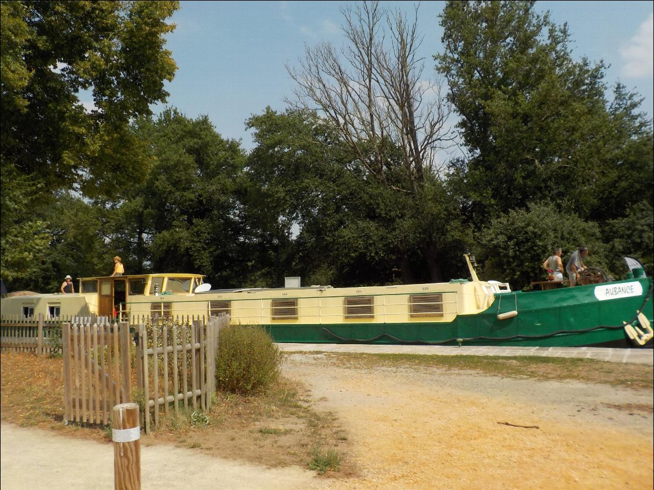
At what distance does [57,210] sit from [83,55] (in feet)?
48.7

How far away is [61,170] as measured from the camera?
391 inches

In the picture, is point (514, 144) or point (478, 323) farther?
point (478, 323)

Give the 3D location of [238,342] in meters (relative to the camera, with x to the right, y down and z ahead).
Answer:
(-1.14, 1.27, 6.56)

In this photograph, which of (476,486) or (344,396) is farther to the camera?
(344,396)

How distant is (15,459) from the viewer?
4605 millimetres

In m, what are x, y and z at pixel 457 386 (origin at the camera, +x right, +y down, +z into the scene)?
(1.69, 1.83, 6.56)

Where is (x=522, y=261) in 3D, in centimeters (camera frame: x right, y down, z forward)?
(168, 14, 436)

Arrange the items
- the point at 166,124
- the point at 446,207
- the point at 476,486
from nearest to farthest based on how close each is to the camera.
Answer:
1. the point at 476,486
2. the point at 446,207
3. the point at 166,124

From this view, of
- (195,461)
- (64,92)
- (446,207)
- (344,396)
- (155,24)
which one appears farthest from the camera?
(446,207)

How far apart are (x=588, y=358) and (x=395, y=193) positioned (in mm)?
18935

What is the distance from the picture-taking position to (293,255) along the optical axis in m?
24.6

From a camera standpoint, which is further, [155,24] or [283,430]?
[155,24]

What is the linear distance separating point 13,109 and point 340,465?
24.3 feet

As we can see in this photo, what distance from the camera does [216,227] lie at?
84.7 feet

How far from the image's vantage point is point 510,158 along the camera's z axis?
6.55 m

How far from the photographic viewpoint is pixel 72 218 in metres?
24.0

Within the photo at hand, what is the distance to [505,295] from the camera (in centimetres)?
1069

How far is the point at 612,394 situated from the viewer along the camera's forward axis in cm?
284

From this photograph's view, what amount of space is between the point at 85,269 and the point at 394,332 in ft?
50.9

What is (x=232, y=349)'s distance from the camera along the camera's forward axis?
6.54 m

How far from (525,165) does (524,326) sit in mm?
5108

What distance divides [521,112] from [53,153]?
8.51 m
